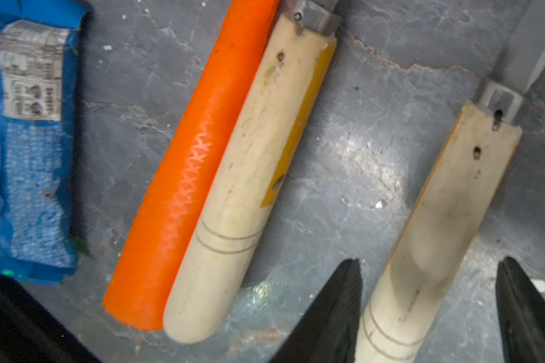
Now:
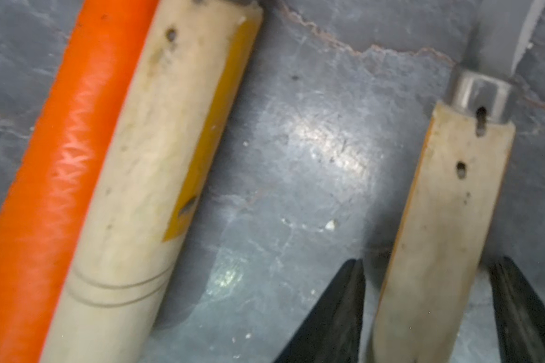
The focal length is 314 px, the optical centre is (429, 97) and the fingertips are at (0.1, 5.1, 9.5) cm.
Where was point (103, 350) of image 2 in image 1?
[215, 287]
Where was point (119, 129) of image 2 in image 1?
[240, 122]
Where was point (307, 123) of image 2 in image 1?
[364, 122]
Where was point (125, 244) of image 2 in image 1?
[238, 206]
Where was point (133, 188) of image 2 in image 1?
[247, 164]
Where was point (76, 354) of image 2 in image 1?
[198, 287]
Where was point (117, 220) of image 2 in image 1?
[235, 186]
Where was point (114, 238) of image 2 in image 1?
[232, 200]
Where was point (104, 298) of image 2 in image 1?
[220, 246]
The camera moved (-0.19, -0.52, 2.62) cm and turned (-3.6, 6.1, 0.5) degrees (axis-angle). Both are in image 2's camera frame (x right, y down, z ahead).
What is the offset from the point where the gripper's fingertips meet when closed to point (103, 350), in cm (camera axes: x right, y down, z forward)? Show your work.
Same point in image 1: (215, 287)
Lens distortion: small
Without the rotation = (215, 287) rotated by (3.6, -6.1, -0.5) degrees = (173, 277)
Disparity in y = 277 − 350 = -73 px
Pixels from centre = 277 − 97 = 180 px
Depth = (focal length × move down − pixels from centre × move ahead) / disparity = (314 × (-0.52) − 180 × 2.62) / (-73) = (-163.28 − 471.6) / (-73) = -634.88 / (-73) = 8.7 cm
Right of the camera ≈ -9.1 cm
Down from the camera ≈ 6.6 cm
Offset = (right, down, depth) − fingertips = (-9.1, 6.6, 8.7) − (0.1, 5.1, 9.5) = (-9.2, 1.5, -0.8) cm
Between the fingers? no
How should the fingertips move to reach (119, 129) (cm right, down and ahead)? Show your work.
Same point in image 1: (240, 122)
Lens distortion: small
Without the rotation = (240, 122) rotated by (3.6, -6.1, -0.5) degrees = (192, 105)
Disparity in x = 192 − 119 = 73 px
Pixels from centre = 192 − 429 = -237 px
Depth = (focal length × move right − pixels from centre × move ahead) / disparity = (314 × (-0.19) − (-237) × 2.62) / 73 = (-59.66 − (-620.94)) / 73 = 561.28 / 73 = 7.7 cm
Right of the camera = (x − centre x) × depth / focal length = (119 − 429) × 7.7 / 314 = -7.6 cm
Down from the camera = (y − centre y) × depth / focal length = (129 − 97) × 7.7 / 314 = 0.8 cm
Offset = (right, down, depth) − fingertips = (-7.6, 0.8, 7.7) − (0.1, 5.1, 9.5) = (-7.7, -4.3, -1.8) cm
Between the fingers? no
